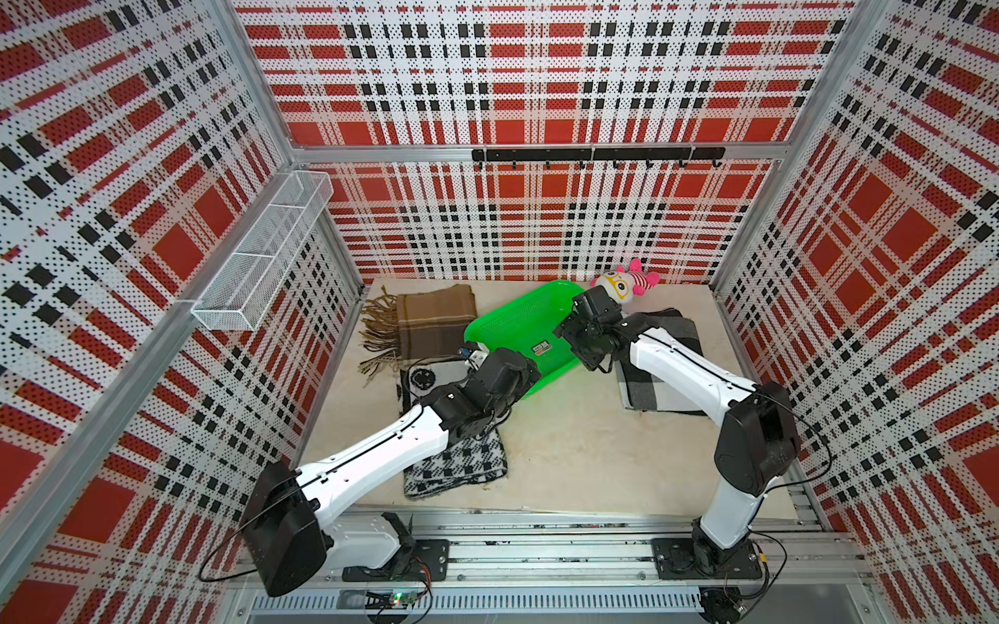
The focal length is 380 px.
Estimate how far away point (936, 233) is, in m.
0.615
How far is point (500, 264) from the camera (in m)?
1.245
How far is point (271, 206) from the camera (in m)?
0.800
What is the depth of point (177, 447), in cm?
62.4
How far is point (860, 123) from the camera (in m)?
0.751
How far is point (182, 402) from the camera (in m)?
0.636
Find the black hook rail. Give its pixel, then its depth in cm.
(547, 155), 89.8 cm
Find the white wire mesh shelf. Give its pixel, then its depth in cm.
(239, 298), 69.5 cm
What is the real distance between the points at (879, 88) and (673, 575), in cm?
99.9
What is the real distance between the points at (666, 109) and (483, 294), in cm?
70.2
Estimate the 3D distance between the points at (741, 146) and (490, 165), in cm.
60.7
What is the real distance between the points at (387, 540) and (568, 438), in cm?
45.5
